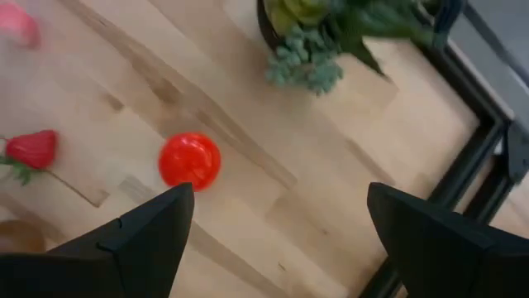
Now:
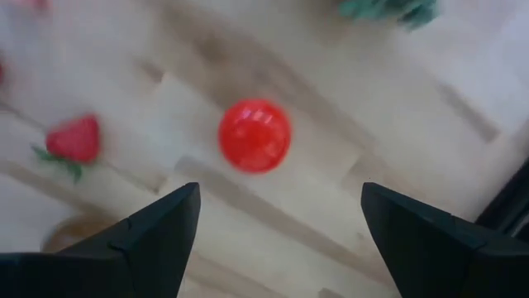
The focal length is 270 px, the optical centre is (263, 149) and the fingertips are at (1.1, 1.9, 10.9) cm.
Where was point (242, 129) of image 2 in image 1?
[178, 154]
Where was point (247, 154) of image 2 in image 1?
[181, 175]
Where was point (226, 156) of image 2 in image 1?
[163, 176]
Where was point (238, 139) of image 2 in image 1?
[174, 162]
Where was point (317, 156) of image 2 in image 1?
[245, 188]
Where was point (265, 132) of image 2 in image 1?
[197, 158]
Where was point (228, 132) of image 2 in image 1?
[167, 156]
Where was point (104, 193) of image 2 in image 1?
[50, 203]
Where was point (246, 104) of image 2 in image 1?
[184, 135]
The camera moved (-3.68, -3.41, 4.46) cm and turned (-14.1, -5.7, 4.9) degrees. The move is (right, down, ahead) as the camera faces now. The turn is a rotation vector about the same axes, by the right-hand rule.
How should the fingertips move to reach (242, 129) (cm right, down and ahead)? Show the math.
Match in image 1: (178, 154)
Lens distortion: small
With the camera's turn undone = (178, 154) rotated by (14.1, 5.7, -4.9) degrees = (203, 93)
Shift in x = 203 − 242 = -39 px
Pixels from centre = 203 − 263 = -60 px
Depth = (focal length × move right − pixels from centre × move ahead) / shift = (270 × (-3.68) − (-60) × 4.46) / (-39) = (-993.6 − (-267.6)) / (-39) = -726 / (-39) = 18.6 cm
Right of the camera = (x − centre x) × depth / focal length = (242 − 263) × 18.6 / 270 = -1.4 cm
Down from the camera = (y − centre y) × depth / focal length = (129 − 149) × 18.6 / 270 = -1.4 cm
Offset = (right, down, depth) − fingertips = (-1.4, -1.4, 18.6) − (1.1, 1.9, 10.9) = (-2.5, -3.3, 7.7) cm
Between the fingers? no
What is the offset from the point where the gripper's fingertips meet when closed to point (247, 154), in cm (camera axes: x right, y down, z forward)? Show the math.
Match in image 1: (181, 175)
Lens distortion: small
With the camera's turn undone = (181, 175) rotated by (14.1, 5.7, -4.9) degrees = (209, 114)
Shift in y = 114 − 154 = -40 px
Pixels from centre = 114 − 149 = -35 px
Depth = (focal length × move down − pixels from centre × move ahead) / shift = (270 × (-3.41) − (-35) × 4.46) / (-40) = (-920.7 − (-156.1)) / (-40) = -764.6 / (-40) = 19.1 cm
Right of the camera = (x − centre x) × depth / focal length = (247 − 263) × 19.1 / 270 = -1.1 cm
Down from the camera = (y − centre y) × depth / focal length = (154 − 149) × 19.1 / 270 = 0.4 cm
Offset = (right, down, depth) − fingertips = (-1.1, 0.4, 19.1) − (1.1, 1.9, 10.9) = (-2.2, -1.5, 8.2) cm
Between the fingers? no
